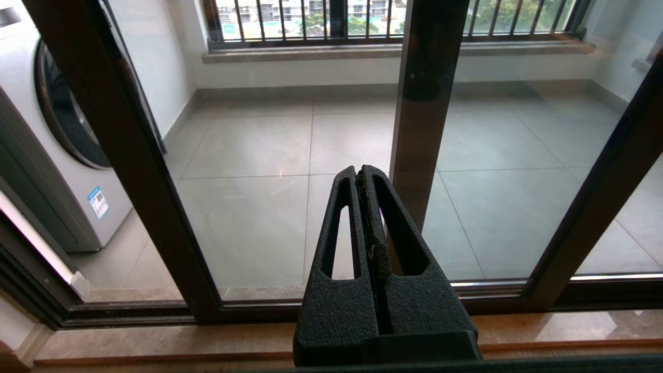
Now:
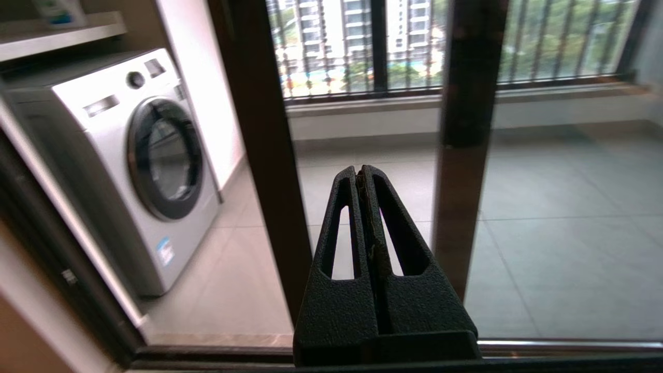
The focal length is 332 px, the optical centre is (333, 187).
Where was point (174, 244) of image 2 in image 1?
[108, 196]
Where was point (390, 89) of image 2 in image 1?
[348, 36]
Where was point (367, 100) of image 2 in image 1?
[323, 46]
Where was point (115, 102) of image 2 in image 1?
[14, 19]
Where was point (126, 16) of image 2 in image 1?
out of view
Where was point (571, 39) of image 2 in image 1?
out of view
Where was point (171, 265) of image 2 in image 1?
[106, 218]
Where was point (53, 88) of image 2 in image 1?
out of view
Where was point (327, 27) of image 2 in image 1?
out of view
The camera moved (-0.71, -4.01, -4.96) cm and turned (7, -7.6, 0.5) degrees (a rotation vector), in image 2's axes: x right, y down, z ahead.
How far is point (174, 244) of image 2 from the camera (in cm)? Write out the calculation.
Same point in image 1: (108, 196)
Lens distortion: small
Without the rotation = (108, 196) rotated by (-7, 7.6, -0.5) degrees = (166, 236)
Disparity in x = 166 - 174 = -8 px, too small to triangulate
Estimated depth ~ 127.4 cm
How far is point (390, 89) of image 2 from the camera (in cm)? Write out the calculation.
Same point in image 1: (348, 36)
Lens distortion: small
Without the rotation = (348, 36) rotated by (-7, 7.6, -0.5) degrees = (390, 81)
Disparity in y = 81 - 89 = -8 px, too small to triangulate
Estimated depth ~ 208.6 cm
